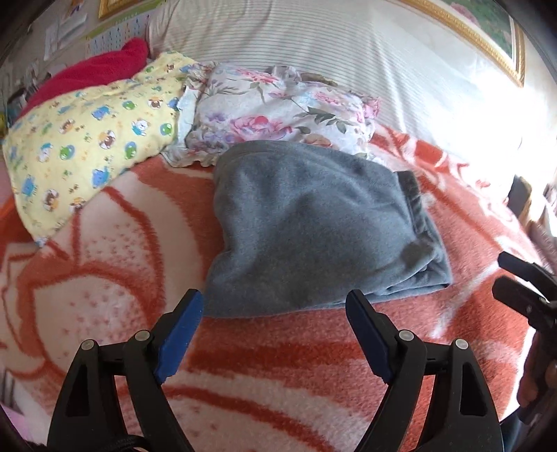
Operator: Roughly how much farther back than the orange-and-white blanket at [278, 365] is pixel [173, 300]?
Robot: 0.028 meters.
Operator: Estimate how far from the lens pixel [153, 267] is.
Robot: 0.220 meters.
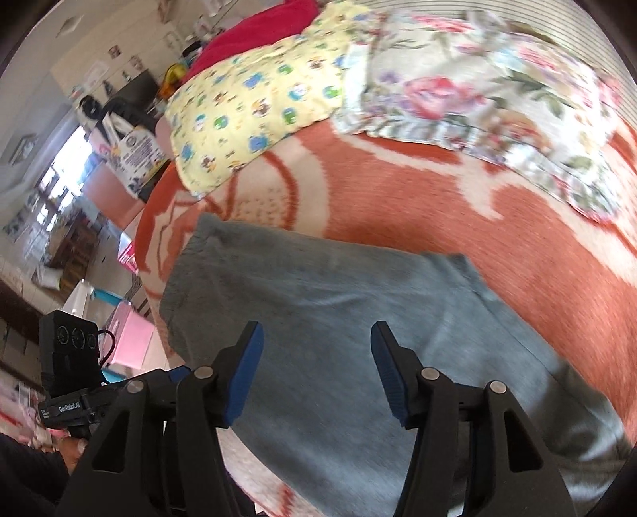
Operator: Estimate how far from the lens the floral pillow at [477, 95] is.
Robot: 0.195 meters.
